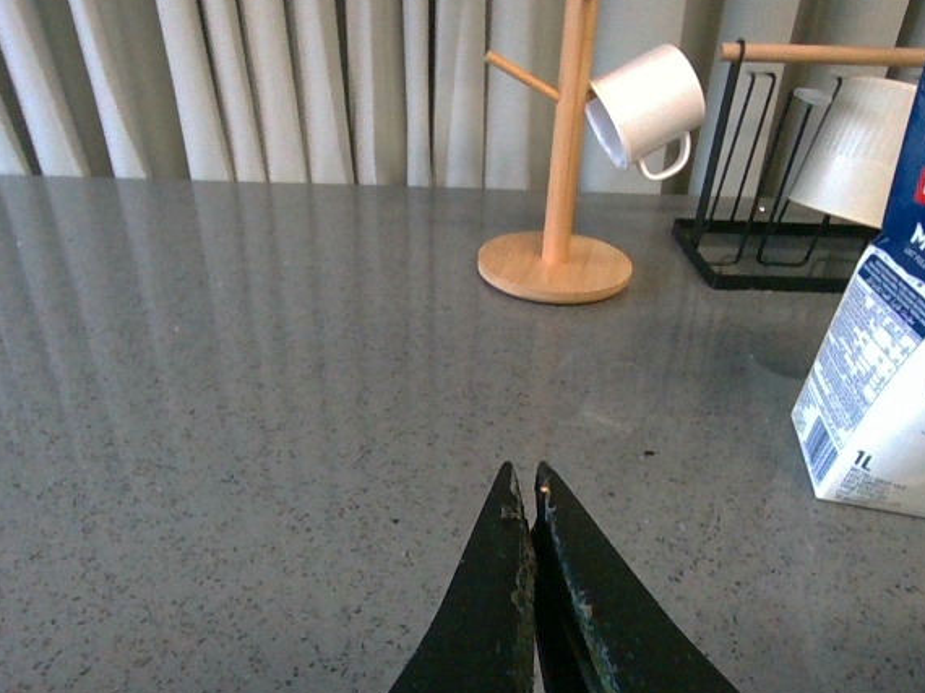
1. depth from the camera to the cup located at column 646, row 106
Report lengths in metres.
about 0.460 metres
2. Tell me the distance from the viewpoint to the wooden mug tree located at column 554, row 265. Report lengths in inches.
about 20.9 inches
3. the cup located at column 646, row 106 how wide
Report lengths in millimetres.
about 80 millimetres
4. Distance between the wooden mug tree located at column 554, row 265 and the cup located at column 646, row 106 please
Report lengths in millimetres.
about 139 millimetres
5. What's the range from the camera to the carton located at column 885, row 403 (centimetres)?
about 28.2 centimetres
